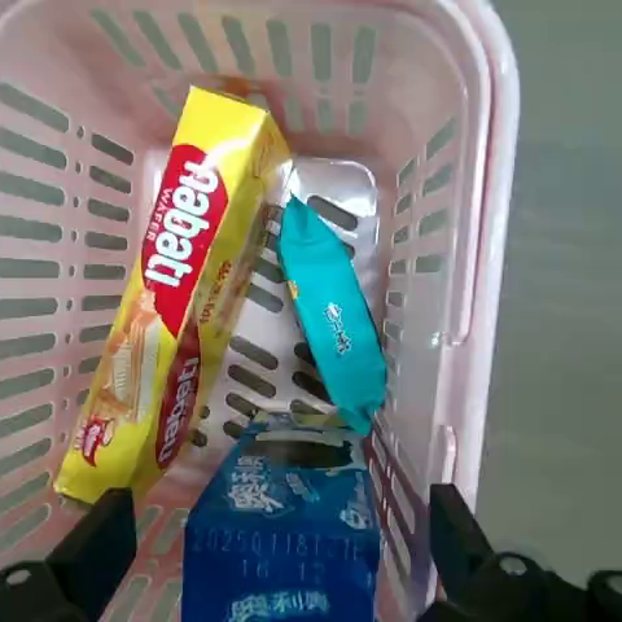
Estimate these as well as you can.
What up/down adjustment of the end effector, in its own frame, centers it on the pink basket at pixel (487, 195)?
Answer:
Up: 9.1 cm.
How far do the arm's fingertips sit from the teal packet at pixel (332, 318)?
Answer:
12.7 cm.
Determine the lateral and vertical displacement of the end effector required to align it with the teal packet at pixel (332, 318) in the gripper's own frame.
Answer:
Right: 1.8 cm, up: 3.8 cm.
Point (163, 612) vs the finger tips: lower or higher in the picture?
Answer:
Lower.
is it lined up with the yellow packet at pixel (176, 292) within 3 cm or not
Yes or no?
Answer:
No.
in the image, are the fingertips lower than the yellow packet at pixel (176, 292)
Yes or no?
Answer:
Yes.
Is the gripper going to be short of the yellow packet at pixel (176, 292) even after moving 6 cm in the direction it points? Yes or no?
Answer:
Yes.
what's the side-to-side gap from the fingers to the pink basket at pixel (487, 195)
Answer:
Right: 6.3 cm.
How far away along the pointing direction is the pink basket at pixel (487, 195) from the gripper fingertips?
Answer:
1.3 cm.
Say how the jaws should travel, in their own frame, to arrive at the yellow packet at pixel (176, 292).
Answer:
Left: 5.2 cm, up: 5.6 cm, forward: 7.4 cm.
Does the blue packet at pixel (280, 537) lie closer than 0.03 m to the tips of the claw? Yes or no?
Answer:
Yes.
